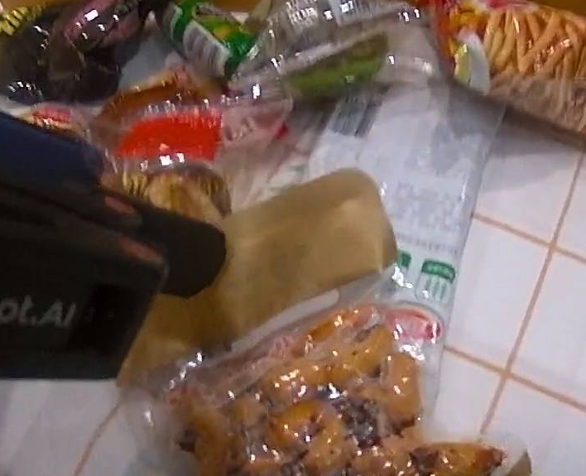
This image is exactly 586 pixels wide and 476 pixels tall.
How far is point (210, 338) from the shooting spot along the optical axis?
15.9 cm

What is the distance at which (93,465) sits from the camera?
0.16m

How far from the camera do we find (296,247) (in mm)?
158

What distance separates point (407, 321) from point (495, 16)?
10.1cm

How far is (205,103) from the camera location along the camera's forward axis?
0.22m

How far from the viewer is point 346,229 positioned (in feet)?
0.52

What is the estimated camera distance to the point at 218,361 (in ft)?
0.51

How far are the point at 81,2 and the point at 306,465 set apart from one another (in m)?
0.20

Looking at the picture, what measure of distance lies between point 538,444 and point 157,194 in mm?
122

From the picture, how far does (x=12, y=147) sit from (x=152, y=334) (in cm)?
6.3

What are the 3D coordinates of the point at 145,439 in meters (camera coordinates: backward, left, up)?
(-0.162, 0.042, -0.054)

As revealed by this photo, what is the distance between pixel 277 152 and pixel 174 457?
0.11 metres

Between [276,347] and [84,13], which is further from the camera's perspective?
[84,13]

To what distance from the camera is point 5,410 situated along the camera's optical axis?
0.561ft

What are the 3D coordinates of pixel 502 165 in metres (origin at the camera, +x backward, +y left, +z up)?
(-0.209, -0.073, 0.027)

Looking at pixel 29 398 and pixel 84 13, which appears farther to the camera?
pixel 84 13

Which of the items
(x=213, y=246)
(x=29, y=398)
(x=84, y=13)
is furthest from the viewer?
(x=84, y=13)

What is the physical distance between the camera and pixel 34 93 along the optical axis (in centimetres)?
24.3

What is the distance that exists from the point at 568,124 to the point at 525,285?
60 mm

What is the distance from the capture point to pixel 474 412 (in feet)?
0.52

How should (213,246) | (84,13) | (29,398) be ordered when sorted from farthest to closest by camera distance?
(84,13) → (29,398) → (213,246)

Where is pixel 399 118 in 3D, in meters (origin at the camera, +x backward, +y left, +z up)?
(-0.208, -0.035, 0.041)
